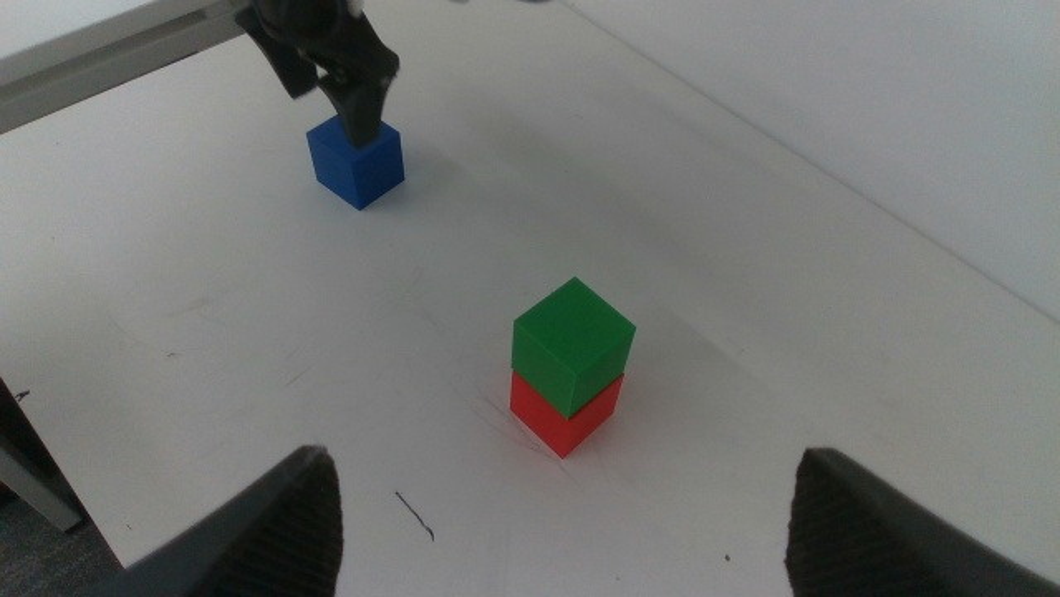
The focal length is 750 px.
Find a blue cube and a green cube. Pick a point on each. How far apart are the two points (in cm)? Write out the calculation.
Blue cube: at (358, 173), depth ≈ 57.2 cm
Green cube: at (572, 342), depth ≈ 41.1 cm
Gap in the image plane ≈ 19.4 cm
Depth gap = 57.2 − 41.1 = 16.1 cm
Total distance = √(gap in the image plane² + depth gap²) = √(19.4² + 16.1²) = 25.2 cm
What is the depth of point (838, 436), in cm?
50.9
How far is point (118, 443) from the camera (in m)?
0.47
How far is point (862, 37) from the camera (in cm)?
59.4
